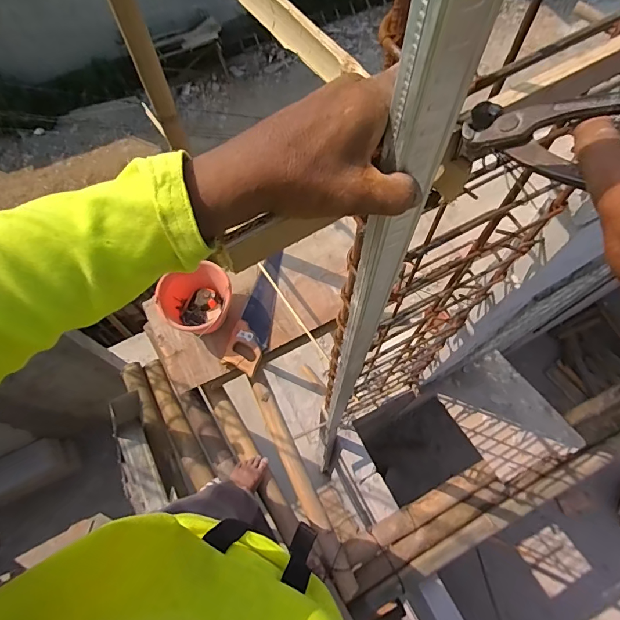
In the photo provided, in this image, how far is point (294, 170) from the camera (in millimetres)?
219

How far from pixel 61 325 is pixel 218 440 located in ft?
4.051

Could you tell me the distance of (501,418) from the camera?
147.7 centimetres

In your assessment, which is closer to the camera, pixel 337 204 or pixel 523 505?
pixel 337 204

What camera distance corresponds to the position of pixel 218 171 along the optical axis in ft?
0.718

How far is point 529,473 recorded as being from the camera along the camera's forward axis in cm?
137.1

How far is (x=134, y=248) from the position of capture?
0.219m

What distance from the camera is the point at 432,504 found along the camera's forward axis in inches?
53.33

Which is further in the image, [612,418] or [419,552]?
[612,418]

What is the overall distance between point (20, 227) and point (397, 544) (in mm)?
1421

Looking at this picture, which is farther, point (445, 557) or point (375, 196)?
point (445, 557)

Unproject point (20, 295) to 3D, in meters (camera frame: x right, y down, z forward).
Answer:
(-0.149, -0.008, 0.207)

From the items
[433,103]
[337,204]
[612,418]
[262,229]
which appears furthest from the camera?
[612,418]

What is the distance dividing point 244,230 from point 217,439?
1.257m

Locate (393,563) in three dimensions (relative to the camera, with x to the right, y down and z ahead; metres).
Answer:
(0.267, 0.808, 1.283)

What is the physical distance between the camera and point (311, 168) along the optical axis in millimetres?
220

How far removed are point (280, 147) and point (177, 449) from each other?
1347mm

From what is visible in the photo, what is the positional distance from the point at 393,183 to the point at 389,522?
54.00 inches

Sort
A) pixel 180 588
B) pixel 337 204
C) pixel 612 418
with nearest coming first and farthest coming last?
1. pixel 337 204
2. pixel 180 588
3. pixel 612 418

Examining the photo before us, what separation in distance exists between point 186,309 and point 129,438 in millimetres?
469

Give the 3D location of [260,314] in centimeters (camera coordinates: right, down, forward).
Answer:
(-18.2, 1.6, 149.6)

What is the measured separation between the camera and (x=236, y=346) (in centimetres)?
140.2

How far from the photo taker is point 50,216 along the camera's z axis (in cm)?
20.9
